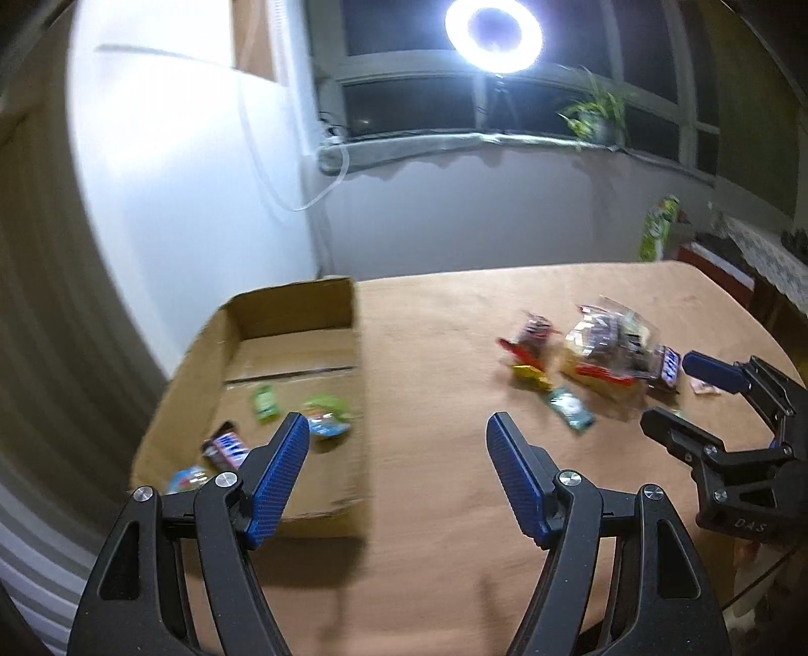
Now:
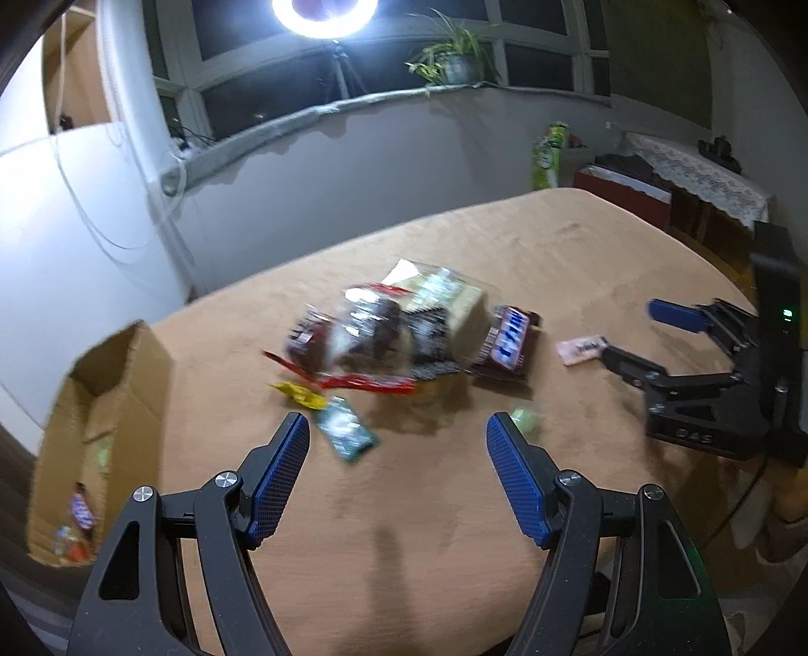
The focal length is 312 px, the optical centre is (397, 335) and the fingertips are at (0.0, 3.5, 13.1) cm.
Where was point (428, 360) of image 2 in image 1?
[635, 368]
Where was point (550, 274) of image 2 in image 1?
[679, 330]
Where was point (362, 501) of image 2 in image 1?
[588, 462]
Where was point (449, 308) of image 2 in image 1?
[640, 336]
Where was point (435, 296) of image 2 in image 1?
[629, 326]
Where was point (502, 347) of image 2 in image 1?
[667, 371]
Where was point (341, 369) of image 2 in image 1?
[585, 361]
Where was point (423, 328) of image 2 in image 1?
[630, 346]
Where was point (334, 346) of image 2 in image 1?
[577, 344]
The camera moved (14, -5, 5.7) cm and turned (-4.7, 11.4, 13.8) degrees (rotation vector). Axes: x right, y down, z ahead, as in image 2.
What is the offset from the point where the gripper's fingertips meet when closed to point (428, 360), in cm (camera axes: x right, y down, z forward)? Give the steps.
Same point in image 1: (635, 368)
Lens distortion: too large to triangulate
Estimated depth ≈ 18.7 cm
Right of the camera = (x - centre x) · depth / focal length = (428 - 397) · 18.7 / 312 = 1.9 cm
Down from the camera = (y - centre y) · depth / focal length = (360 - 335) · 18.7 / 312 = 1.5 cm
From the fingertips = (right, down, depth) - fingertips = (1.9, 1.5, 18.7) - (0.0, 3.5, 13.1) = (1.9, -2.0, 5.6) cm
Would the fingertips close on that exact spot? no
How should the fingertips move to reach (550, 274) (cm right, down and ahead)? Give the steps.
Same point in image 1: (679, 330)
Lens distortion: too large to triangulate
Estimated depth ≈ 28.7 cm
Right of the camera ≈ 15.6 cm
Down from the camera ≈ -6.3 cm
From the fingertips = (right, down, depth) - fingertips = (15.6, -6.3, 28.7) - (0.0, 3.5, 13.1) = (15.6, -9.8, 15.6) cm
Would the fingertips close on that exact spot? no
